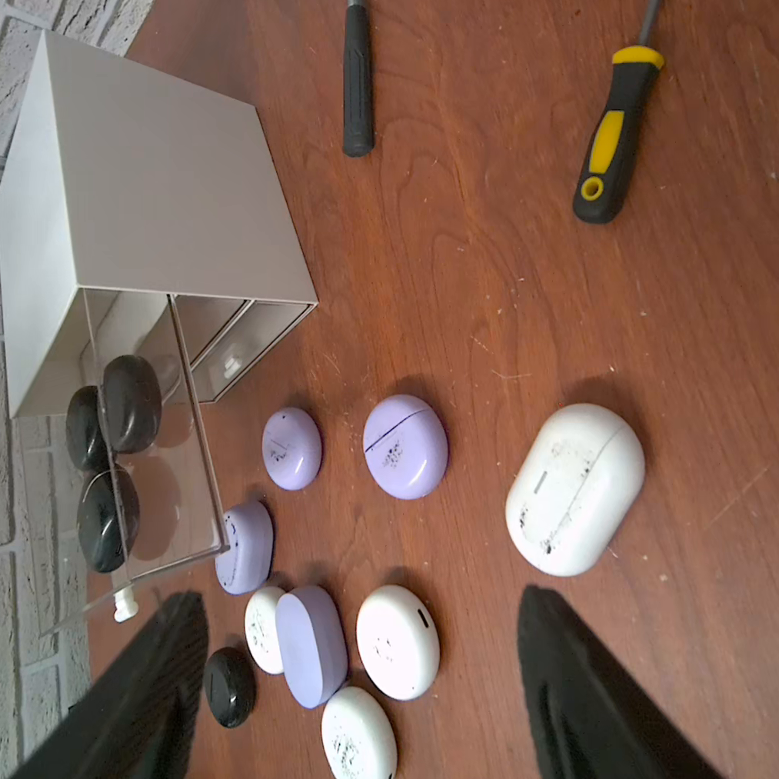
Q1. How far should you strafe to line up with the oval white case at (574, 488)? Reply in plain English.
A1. Maybe 7.6 centimeters right.

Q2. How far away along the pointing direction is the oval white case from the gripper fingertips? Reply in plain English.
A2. 8.5 centimeters or so.

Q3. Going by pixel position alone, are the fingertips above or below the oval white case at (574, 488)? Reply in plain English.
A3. In the camera image, the fingertips are below the oval white case at (574, 488).

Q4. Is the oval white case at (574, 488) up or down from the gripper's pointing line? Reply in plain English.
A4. It's down in the gripper's frame.

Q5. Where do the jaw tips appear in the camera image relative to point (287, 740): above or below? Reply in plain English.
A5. The jaw tips appear above point (287, 740) in the camera image.

